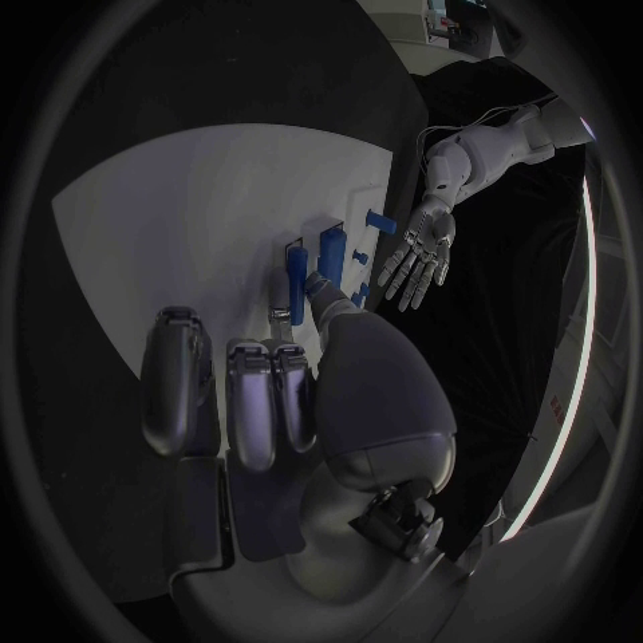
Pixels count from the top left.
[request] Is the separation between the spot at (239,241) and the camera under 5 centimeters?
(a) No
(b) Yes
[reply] a
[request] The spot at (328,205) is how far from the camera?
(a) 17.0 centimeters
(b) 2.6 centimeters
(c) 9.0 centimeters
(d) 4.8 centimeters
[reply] a
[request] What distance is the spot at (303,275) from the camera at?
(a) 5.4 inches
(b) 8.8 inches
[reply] a
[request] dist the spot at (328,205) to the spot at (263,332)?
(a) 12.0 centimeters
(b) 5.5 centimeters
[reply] a
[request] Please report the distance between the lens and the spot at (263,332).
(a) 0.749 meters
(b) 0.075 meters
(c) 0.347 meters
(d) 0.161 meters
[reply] d
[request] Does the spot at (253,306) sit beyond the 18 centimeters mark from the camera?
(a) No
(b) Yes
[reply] a
